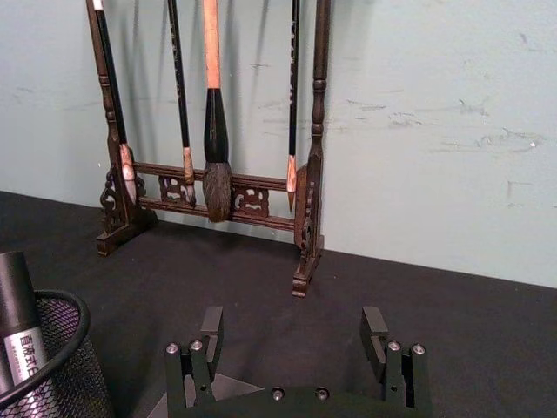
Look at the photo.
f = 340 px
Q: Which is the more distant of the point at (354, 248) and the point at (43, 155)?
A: The point at (43, 155)
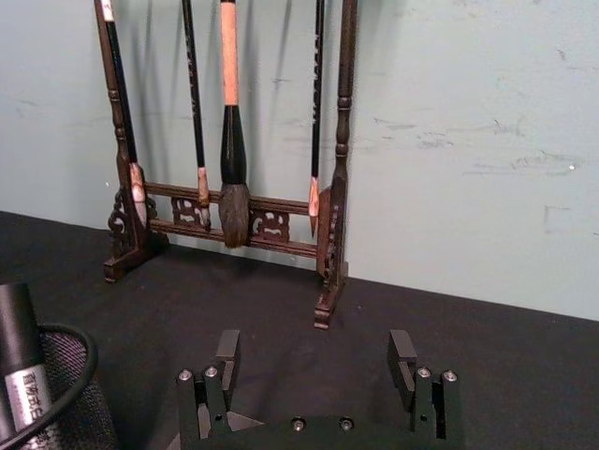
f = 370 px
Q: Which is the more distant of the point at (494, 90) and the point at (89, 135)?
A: The point at (89, 135)
